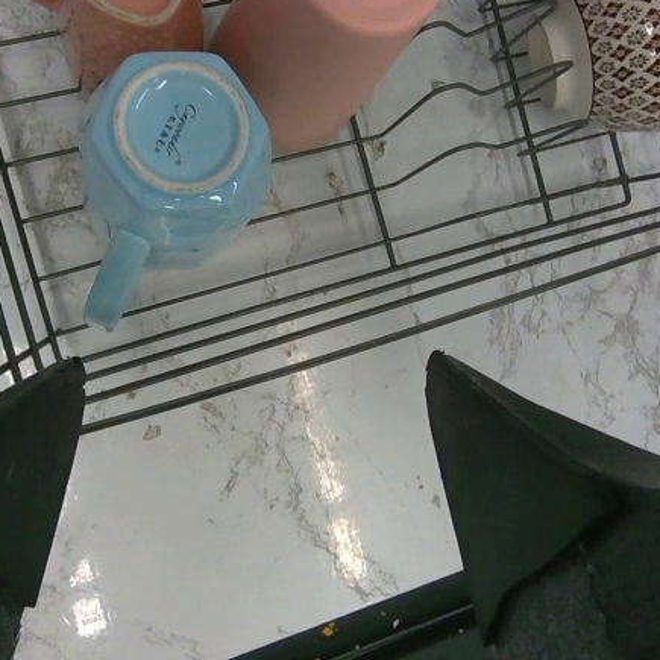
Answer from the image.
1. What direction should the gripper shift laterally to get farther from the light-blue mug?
right
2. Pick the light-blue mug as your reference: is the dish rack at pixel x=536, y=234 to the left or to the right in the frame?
right
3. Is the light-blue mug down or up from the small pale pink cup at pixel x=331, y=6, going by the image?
down
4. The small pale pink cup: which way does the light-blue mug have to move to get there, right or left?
right
